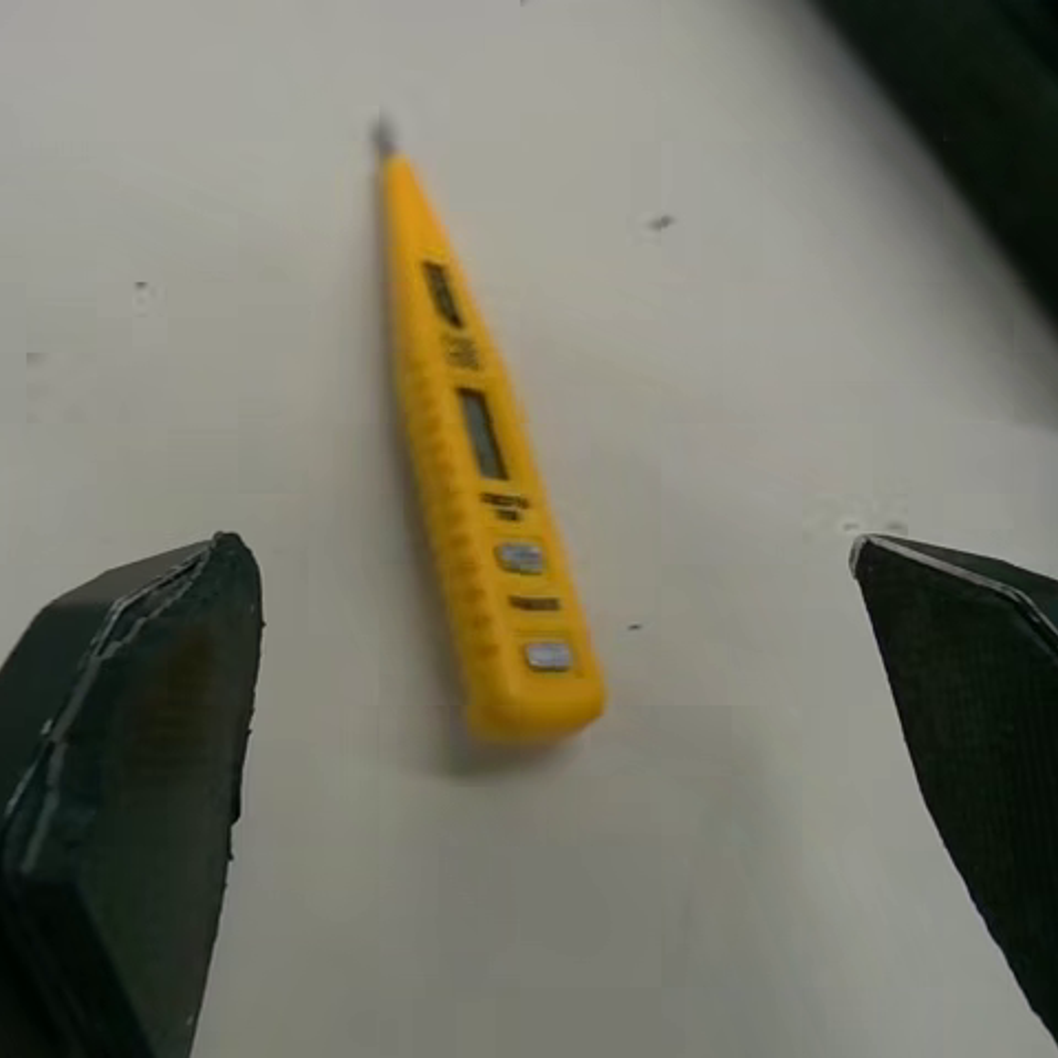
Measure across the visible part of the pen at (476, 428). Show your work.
Physical size ~ 1.8 cm
Endpoints: (407, 443), (524, 418)
Apparent size = sqrt((524 - 407)**2 + (443 - 418)**2) = 120 px
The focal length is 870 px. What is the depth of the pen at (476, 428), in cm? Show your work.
Depth = focal length * physical size / apparent size = 870 * 1.8 / 120 = 13.1 cm
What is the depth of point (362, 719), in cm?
10.5
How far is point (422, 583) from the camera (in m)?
0.117
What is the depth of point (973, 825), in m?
0.078
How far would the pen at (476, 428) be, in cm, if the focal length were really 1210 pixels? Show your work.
Depth = focal length * physical size / apparent size = 1210 * 1.8 / 120 = 18.1 cm
